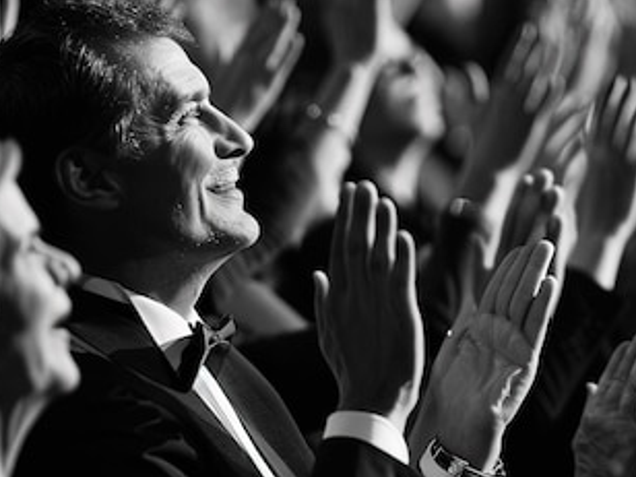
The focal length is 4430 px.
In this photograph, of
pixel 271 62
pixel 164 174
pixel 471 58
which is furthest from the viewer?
pixel 471 58

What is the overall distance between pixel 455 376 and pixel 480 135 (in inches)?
84.9

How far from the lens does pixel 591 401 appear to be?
16.4 feet

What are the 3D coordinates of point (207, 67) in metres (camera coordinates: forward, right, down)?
(6.53, -0.16, -0.25)

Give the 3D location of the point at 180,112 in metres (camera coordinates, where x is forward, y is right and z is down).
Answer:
(4.96, -0.15, -0.14)

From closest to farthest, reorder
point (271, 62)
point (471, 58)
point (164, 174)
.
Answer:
point (164, 174), point (271, 62), point (471, 58)

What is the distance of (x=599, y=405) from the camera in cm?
497

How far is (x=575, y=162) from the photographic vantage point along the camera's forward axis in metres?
6.99

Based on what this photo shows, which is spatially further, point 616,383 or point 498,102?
point 498,102

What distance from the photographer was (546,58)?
711cm

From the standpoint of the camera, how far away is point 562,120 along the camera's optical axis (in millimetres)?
7274

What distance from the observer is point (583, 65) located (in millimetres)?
9342

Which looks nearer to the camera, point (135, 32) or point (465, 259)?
point (135, 32)

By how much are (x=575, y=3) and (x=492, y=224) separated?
10.3 ft

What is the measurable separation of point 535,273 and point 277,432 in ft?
1.24

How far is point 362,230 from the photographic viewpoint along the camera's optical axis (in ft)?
14.9

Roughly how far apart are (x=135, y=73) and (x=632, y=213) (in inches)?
69.9

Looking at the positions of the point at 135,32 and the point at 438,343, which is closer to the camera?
the point at 135,32

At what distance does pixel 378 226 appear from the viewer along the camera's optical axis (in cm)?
457

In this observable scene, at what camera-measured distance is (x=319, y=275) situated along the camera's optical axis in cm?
457

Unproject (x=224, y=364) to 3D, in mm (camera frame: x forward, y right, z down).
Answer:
(5142, -109, 146)

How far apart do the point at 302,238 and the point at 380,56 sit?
1.18ft

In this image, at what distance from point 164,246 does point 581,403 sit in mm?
1776
